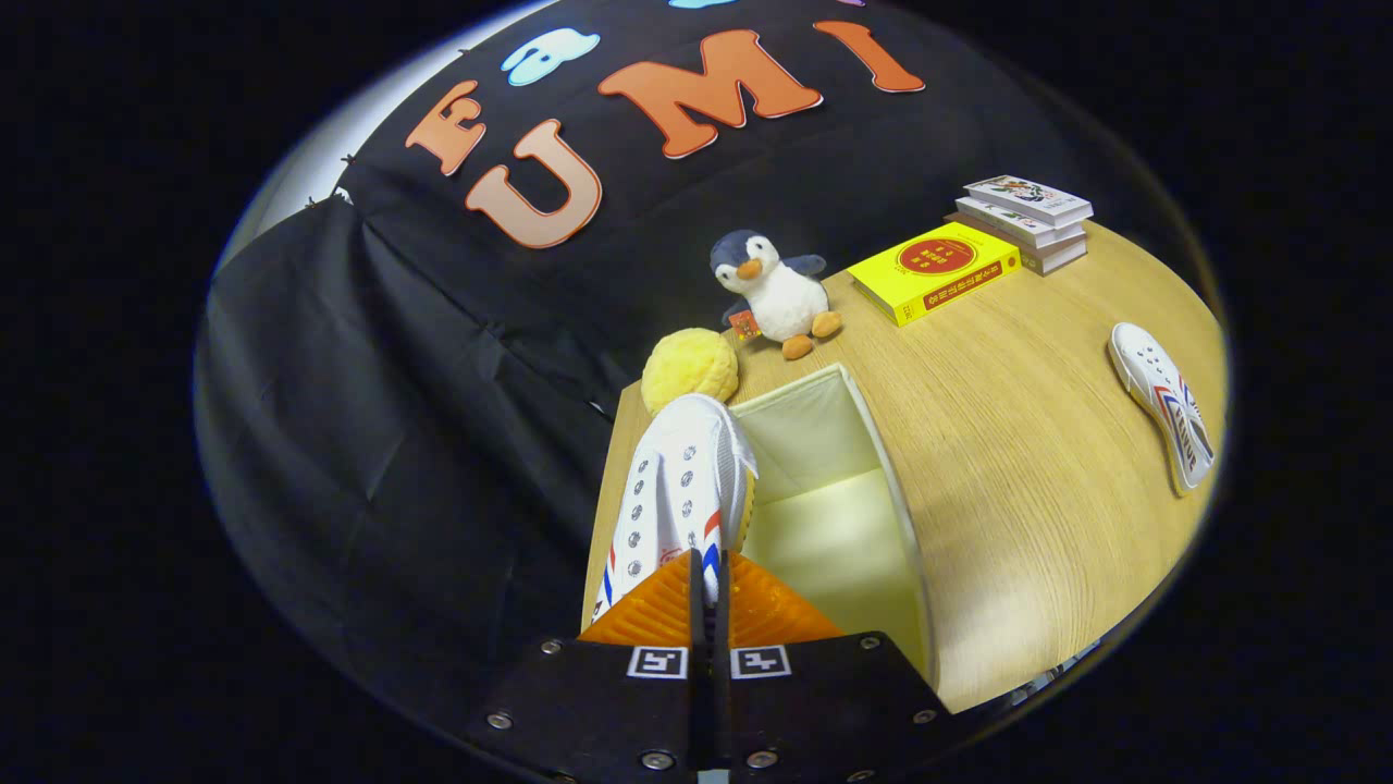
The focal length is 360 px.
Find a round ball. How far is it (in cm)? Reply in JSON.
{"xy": [689, 368], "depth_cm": 50.5}
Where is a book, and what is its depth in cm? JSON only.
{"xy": [934, 270], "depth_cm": 43.0}
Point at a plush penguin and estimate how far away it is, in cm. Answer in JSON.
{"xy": [775, 292], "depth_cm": 49.4}
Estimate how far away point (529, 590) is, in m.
0.717
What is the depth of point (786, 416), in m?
0.272
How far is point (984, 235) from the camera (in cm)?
40.6
